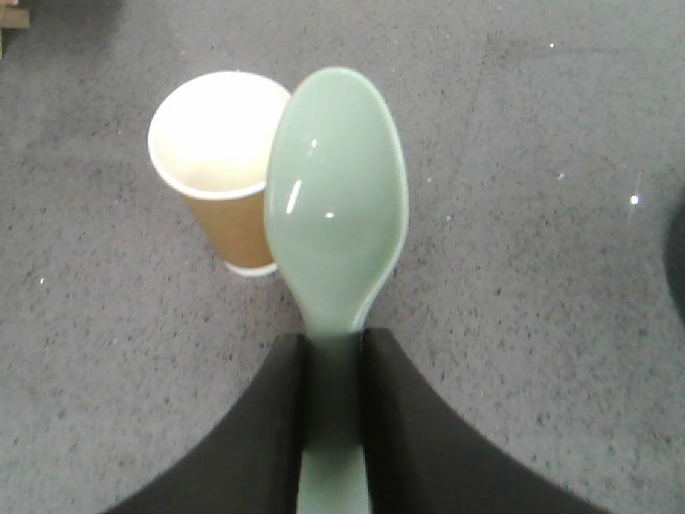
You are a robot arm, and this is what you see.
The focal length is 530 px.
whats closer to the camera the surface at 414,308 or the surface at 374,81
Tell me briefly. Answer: The surface at 414,308, by the look of it.
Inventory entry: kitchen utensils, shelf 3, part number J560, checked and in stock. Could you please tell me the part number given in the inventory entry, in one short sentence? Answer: The part number is J560.
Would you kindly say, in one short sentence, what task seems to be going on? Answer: The gripper seems to be holding and moving a pale green spoon.
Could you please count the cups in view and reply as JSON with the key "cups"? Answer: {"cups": 1}
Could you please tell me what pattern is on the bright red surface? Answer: The surface is grey, with light speckles.
